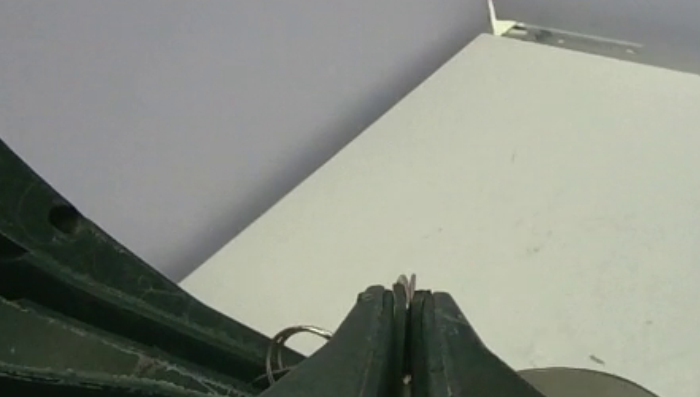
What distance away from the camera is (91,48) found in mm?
598

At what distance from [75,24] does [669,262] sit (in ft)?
1.687

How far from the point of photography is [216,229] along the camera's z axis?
2.424 ft

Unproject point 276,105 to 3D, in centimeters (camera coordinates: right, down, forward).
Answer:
(-7.4, -9.7, 74.1)

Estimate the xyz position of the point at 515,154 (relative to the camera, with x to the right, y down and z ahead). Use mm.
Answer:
(168, -44, 686)

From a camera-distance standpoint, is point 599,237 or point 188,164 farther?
point 188,164

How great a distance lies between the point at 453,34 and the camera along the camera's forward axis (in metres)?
0.885

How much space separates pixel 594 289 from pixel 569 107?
0.848 ft

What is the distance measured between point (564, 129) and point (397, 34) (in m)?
0.241

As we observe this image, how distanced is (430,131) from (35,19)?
0.393 m

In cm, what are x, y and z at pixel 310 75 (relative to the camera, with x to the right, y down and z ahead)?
(-4.0, -13.3, 75.8)

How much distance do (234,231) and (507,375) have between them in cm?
68.0

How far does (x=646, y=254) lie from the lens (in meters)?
0.534

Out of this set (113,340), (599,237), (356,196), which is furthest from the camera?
(356,196)

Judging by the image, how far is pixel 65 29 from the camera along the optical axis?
58.2 cm

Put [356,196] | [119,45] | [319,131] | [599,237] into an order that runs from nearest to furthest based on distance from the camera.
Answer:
1. [599,237]
2. [119,45]
3. [356,196]
4. [319,131]

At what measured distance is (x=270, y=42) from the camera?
71.0 cm

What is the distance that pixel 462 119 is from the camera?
2.498ft

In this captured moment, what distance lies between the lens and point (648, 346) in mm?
470

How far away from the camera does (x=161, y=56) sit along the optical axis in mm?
640

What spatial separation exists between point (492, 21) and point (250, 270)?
48.7 cm

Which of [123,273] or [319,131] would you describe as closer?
[123,273]

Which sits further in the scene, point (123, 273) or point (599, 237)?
point (599, 237)
